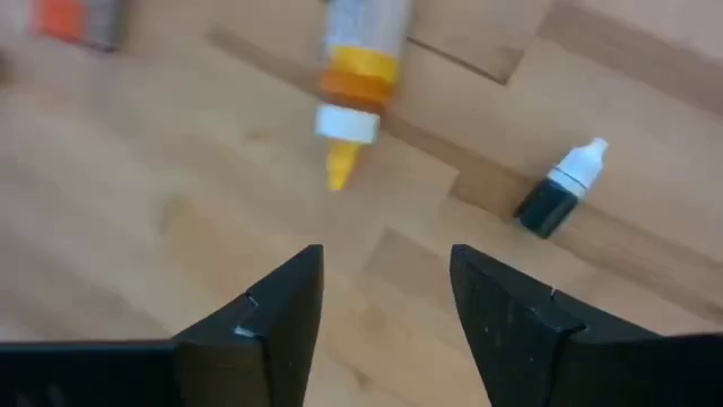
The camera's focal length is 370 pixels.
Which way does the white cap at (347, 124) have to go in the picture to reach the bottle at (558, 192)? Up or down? down
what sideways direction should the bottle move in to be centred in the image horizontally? left
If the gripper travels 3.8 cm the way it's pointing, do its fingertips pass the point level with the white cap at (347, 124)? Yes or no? no
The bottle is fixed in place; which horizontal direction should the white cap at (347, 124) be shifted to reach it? right
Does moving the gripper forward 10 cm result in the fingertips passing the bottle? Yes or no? yes
